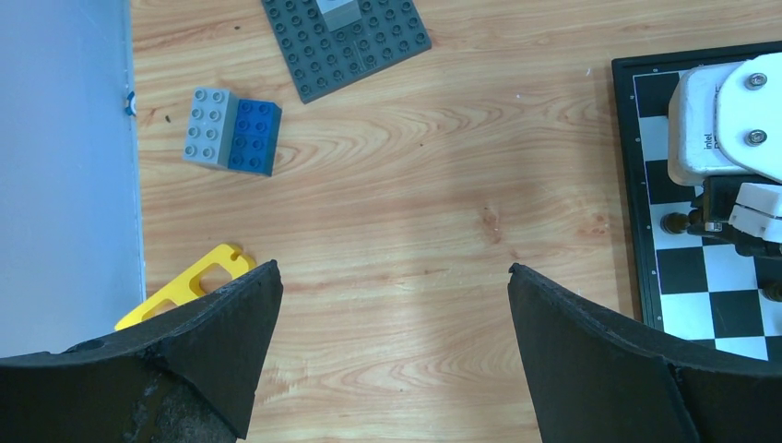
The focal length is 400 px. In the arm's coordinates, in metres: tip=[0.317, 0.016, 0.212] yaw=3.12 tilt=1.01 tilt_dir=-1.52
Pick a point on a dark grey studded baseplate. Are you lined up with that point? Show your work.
Dark grey studded baseplate: pixel (335, 57)
Spot straight below the gripper: (421, 272)
Offset right in the image ≈ -0.076 m
Offset up in the image ≈ 0.190 m
Image right, in the arm's axes = (cos(yaw), sin(yaw)) = (cos(3.12), sin(3.12)) = (-1.000, 0.022)
Image up, in the arm's axes = (-sin(yaw), cos(yaw)) = (-0.022, -1.000)
Move = offset right × image right + offset up × image up = -0.076 × (-1.000, 0.022) + 0.190 × (-0.022, -1.000) = (0.072, -0.192) m
Goal = tip + move = (0.317, 0.016) + (0.072, -0.192) = (0.389, -0.176) m
Distance to move = √(0.072² + (-0.192)²) = 0.205 m
Lined up (within 0.02 m)? 0.205 ≥ 0.02, so no
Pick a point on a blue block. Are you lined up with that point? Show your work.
Blue block: pixel (259, 114)
Spot straight below the gripper: (421, 272)
Offset right in the image ≈ -0.142 m
Offset up in the image ≈ 0.137 m
Image right, in the arm's axes = (cos(yaw), sin(yaw)) = (cos(3.12), sin(3.12)) = (-1.000, 0.022)
Image up, in the arm's axes = (-sin(yaw), cos(yaw)) = (-0.022, -1.000)
Move = offset right × image right + offset up × image up = -0.142 × (-1.000, 0.022) + 0.137 × (-0.022, -1.000) = (0.139, -0.140) m
Goal = tip + move = (0.317, 0.016) + (0.139, -0.140) = (0.456, -0.124) m
Distance to move = √(0.139² + (-0.140)²) = 0.197 m
Lined up (within 0.02 m)? 0.197 ≥ 0.02, so no
